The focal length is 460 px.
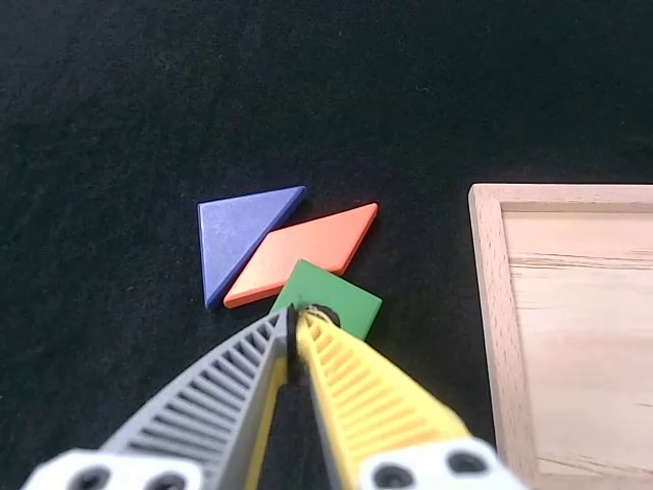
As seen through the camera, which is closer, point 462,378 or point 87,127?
point 462,378

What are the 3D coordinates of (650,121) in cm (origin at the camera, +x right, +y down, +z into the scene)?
(15.5, -5.4, 21.5)

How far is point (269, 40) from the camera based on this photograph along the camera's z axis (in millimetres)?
251

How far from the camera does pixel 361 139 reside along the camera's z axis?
217 mm

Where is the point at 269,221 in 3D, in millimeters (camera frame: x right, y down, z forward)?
(-19, -8, 189)

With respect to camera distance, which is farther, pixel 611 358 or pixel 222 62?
pixel 222 62

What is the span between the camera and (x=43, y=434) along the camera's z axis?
167 millimetres

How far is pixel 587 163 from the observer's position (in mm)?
206

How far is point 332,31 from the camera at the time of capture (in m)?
0.25

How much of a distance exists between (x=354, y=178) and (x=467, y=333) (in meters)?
0.08

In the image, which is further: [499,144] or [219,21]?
[219,21]

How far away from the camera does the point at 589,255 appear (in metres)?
0.18

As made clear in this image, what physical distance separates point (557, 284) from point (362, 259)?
0.08m

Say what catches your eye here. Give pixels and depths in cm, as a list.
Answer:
- orange parallelogram [302, 253]: 18.3 cm
- green square [331, 298]: 16.9 cm
- purple triangle [238, 234]: 18.7 cm

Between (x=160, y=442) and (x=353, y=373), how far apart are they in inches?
1.64

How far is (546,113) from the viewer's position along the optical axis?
0.22 metres

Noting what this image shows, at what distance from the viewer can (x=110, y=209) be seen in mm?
205

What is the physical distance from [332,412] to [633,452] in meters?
0.12
